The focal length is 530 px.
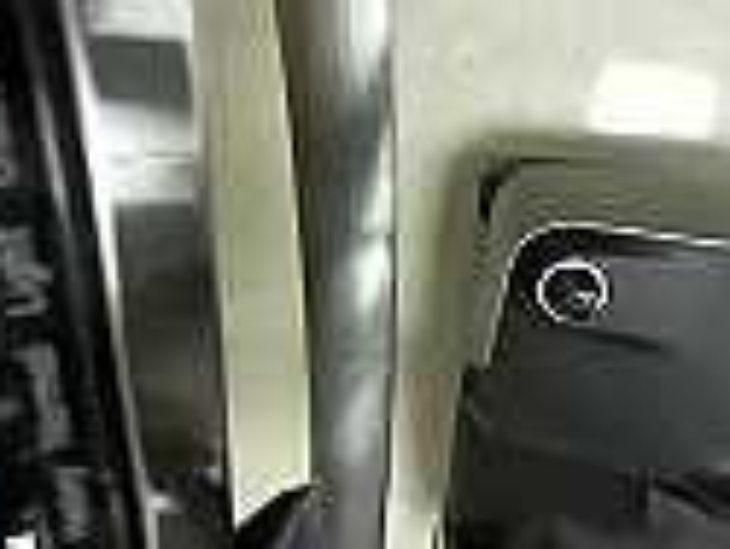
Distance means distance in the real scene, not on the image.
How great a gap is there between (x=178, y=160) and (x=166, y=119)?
0.011 metres

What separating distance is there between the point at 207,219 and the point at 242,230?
2.112ft

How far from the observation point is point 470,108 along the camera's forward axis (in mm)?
647

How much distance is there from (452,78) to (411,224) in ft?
0.643

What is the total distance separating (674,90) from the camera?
579 millimetres

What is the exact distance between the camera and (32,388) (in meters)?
0.155

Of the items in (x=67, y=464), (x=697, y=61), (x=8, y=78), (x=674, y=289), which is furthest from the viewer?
(x=697, y=61)

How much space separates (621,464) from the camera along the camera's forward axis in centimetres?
45.8

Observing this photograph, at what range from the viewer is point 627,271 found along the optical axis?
394 mm

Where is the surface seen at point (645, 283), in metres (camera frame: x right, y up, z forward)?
(0.216, -0.007, 0.393)

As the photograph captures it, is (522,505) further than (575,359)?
Yes

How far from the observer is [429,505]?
91.5 cm

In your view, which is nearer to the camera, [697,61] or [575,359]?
[575,359]

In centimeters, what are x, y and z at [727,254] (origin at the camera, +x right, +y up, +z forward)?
(26.2, 1.5, 36.4)

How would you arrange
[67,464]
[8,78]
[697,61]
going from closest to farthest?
[8,78] < [67,464] < [697,61]

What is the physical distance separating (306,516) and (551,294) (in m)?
0.327

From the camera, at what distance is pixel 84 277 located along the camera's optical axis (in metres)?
0.150

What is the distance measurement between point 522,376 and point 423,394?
0.379 m

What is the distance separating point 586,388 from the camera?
444 mm

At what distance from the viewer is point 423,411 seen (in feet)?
2.755

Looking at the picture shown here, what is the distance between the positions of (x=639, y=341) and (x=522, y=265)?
0.112 m

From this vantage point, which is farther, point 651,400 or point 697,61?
point 697,61

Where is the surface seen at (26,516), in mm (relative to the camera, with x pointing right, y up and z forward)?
(-101, -73, 165)
